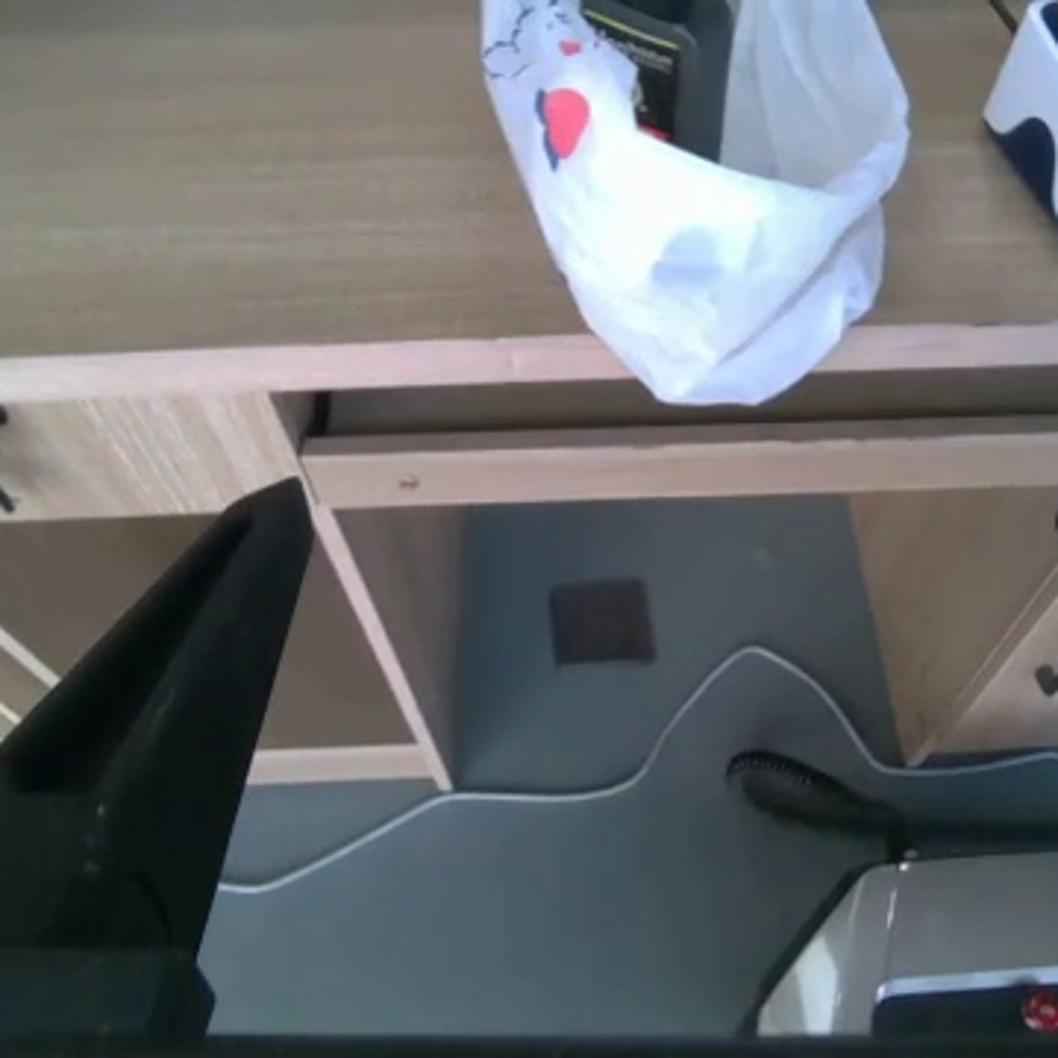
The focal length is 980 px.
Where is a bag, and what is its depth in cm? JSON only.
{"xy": [718, 260], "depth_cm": 36.1}
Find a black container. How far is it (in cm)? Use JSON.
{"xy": [671, 54], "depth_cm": 40.9}
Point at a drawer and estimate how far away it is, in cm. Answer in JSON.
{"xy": [168, 454], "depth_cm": 51.8}
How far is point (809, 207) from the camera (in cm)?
36.7
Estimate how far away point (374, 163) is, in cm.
50.6
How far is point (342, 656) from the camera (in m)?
1.02
